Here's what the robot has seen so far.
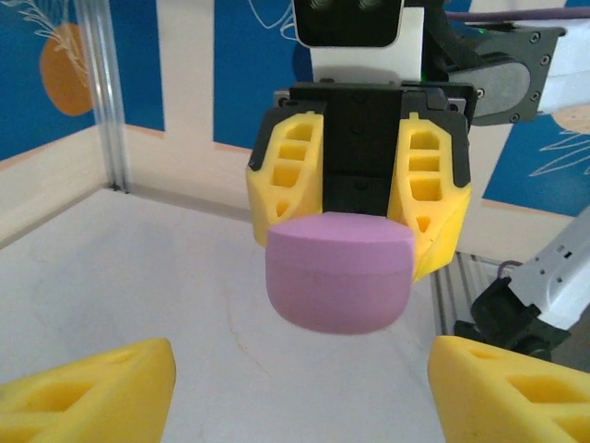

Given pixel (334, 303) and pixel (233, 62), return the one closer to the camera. Pixel (334, 303)
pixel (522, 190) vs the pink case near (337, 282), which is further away Pixel (522, 190)
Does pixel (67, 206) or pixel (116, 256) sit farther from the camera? Pixel (67, 206)
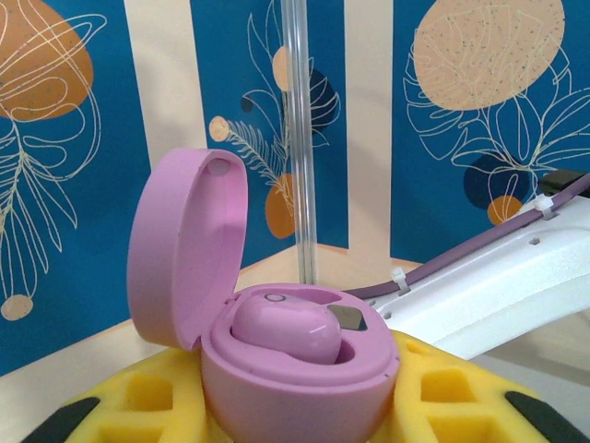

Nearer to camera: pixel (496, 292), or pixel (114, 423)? Pixel (114, 423)
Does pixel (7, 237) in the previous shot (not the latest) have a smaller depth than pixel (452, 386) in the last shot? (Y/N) N
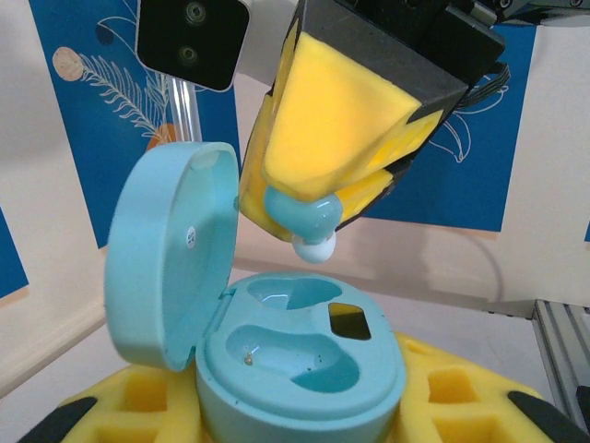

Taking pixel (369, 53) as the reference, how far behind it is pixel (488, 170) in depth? 52.3 centimetres
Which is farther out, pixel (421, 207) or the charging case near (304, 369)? Pixel (421, 207)
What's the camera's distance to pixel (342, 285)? 9.6 centimetres
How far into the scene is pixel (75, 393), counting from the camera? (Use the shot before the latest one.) 56.7 centimetres
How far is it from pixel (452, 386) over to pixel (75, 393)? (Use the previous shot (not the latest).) 66.5 centimetres
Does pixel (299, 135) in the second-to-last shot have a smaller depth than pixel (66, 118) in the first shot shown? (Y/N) N
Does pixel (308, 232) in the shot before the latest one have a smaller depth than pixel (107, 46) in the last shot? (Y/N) N
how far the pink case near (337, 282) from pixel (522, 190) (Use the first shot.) 69.9 centimetres
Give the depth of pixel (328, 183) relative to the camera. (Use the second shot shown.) 90.2 centimetres
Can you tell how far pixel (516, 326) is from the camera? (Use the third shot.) 59.5 centimetres
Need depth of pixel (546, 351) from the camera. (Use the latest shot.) 53.9 centimetres
